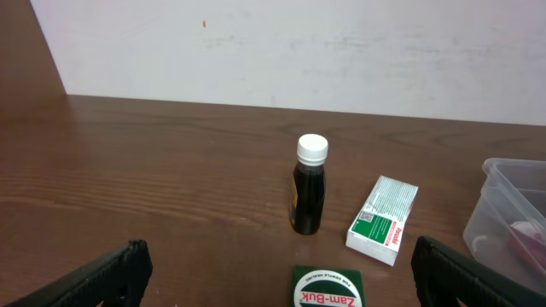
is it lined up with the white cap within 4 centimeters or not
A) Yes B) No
B)
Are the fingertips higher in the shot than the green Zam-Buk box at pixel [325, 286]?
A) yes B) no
A)
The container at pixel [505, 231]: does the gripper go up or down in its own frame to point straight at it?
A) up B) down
B)
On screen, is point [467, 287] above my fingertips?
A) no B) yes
A)
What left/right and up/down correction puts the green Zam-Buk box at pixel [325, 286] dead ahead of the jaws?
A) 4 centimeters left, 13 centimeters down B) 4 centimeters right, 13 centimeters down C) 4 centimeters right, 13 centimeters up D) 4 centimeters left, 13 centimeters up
B)
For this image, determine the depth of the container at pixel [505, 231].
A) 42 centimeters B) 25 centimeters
B)
